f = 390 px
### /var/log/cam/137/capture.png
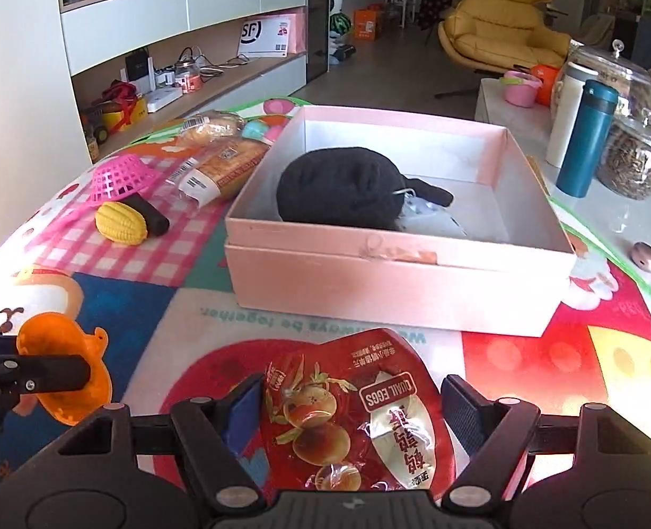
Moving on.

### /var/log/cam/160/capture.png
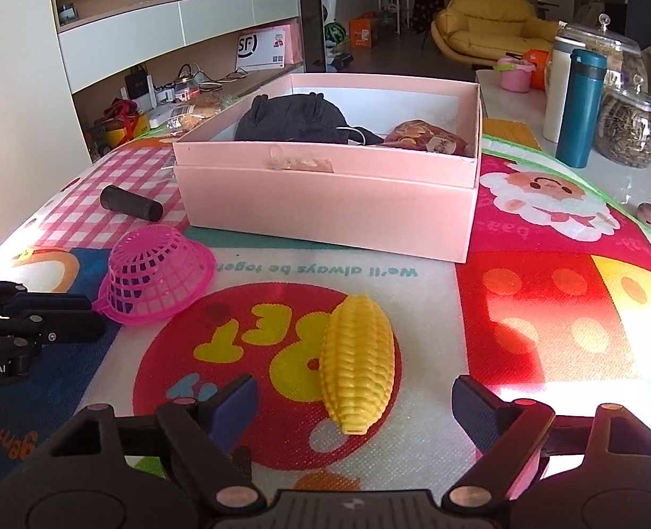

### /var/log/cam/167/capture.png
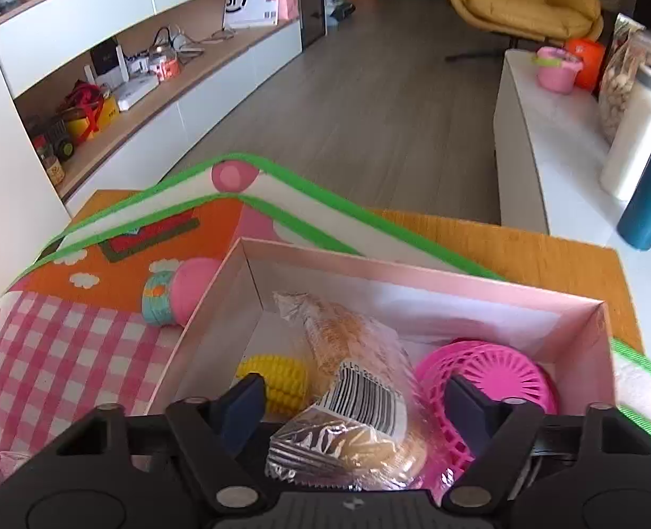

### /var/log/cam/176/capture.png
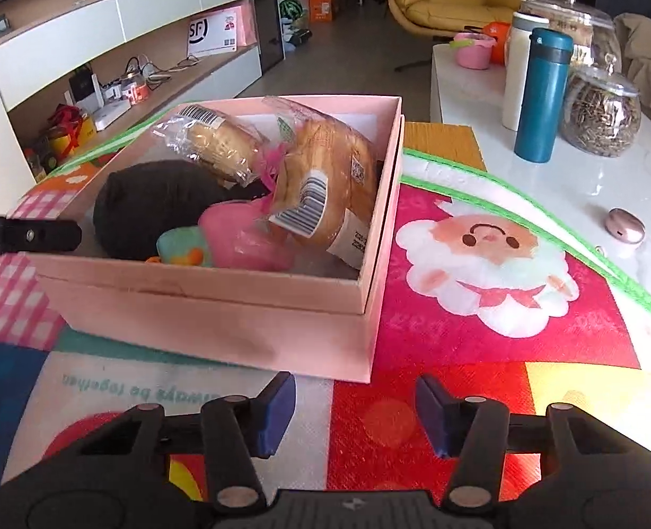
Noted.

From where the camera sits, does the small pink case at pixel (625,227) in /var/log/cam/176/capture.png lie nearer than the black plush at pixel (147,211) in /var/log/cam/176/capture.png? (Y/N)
N
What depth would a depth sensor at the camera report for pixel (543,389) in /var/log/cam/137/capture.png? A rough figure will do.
I'd say 196 mm.
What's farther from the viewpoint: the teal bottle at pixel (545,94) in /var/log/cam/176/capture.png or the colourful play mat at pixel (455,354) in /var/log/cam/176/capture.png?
It's the teal bottle.
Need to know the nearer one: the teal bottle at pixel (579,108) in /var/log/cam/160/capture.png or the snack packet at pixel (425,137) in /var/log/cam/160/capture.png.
Looks like the snack packet.
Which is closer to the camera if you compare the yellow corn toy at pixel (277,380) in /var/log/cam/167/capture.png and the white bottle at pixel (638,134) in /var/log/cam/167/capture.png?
The nearer one is the yellow corn toy.
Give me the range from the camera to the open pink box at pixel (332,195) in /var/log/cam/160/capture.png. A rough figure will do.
About 229 mm from the camera.
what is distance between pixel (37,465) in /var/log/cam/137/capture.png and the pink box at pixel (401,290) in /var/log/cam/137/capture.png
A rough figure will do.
Best guess: 195 mm.
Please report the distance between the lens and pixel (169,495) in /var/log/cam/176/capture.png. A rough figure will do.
Around 52 mm.
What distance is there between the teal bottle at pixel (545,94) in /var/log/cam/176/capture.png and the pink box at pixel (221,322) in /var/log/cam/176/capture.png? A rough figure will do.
approx 553 mm
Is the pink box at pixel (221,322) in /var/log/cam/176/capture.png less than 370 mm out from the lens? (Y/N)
Y
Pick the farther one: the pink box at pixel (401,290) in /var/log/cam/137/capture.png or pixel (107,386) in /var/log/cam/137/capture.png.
The pink box at pixel (401,290) in /var/log/cam/137/capture.png sits farther back.
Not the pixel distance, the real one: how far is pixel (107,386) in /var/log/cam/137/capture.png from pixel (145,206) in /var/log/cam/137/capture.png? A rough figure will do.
Roughly 187 mm in a straight line.
